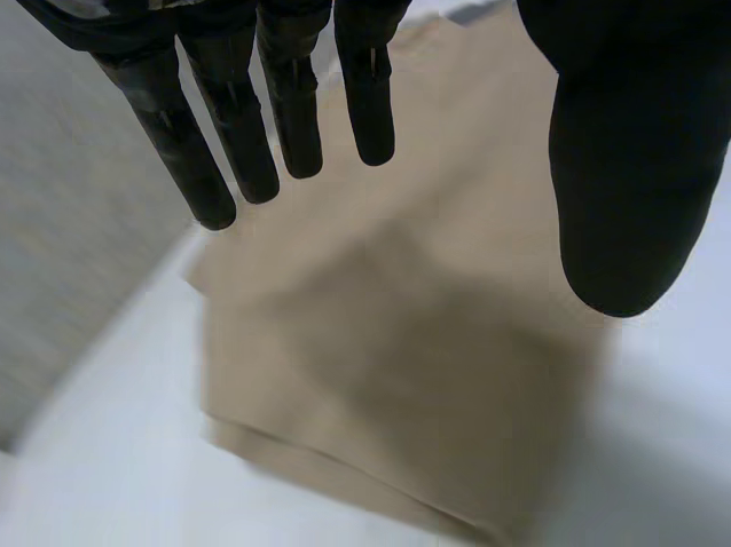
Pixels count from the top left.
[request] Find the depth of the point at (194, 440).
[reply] about 12.5 inches
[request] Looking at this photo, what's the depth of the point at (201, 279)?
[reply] about 20.4 inches
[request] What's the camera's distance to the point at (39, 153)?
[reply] about 22.7 inches
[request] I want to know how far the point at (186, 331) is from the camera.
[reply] about 17.8 inches
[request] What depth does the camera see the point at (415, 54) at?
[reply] about 19.8 inches
